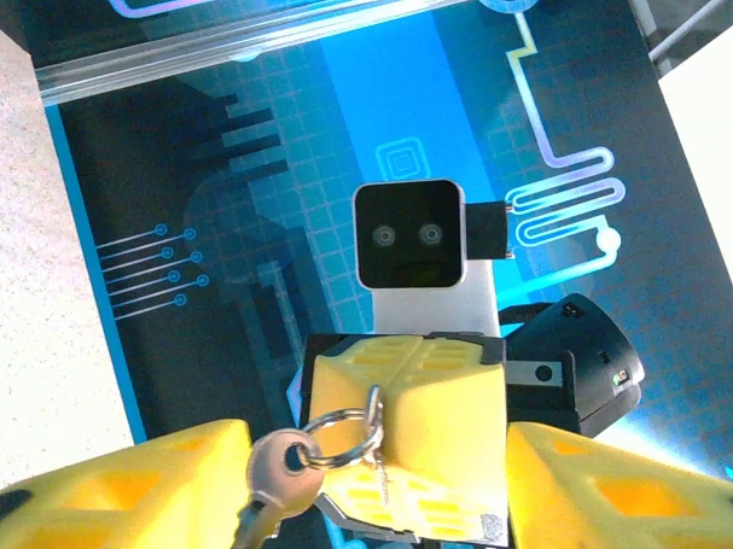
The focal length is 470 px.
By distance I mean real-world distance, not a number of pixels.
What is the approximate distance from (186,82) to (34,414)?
522mm

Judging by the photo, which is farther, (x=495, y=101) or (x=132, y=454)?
(x=495, y=101)

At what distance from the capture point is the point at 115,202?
2.311 feet

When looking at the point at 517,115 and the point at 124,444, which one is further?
the point at 517,115

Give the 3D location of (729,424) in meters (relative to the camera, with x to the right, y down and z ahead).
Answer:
(0.578, 0.238, 0.737)

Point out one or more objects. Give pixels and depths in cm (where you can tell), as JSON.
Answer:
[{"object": "thin wire key ring", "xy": [345, 436]}, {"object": "small silver key", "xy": [277, 474], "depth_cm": 9.0}]

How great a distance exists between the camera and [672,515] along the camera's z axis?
0.06 m

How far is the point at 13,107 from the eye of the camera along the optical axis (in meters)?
0.57

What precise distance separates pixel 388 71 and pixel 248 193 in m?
0.30

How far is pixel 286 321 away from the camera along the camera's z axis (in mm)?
705

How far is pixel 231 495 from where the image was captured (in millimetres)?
81

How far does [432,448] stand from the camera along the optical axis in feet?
0.32

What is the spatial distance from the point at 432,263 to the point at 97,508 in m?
0.14

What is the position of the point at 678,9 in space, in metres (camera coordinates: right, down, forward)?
(1.763, -1.503, 2.612)

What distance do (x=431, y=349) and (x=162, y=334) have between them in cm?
64.0

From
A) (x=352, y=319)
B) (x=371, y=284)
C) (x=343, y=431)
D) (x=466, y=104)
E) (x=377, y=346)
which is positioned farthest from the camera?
(x=466, y=104)

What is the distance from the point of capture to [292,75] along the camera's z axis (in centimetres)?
74.4

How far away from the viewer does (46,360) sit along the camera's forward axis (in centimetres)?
48.1
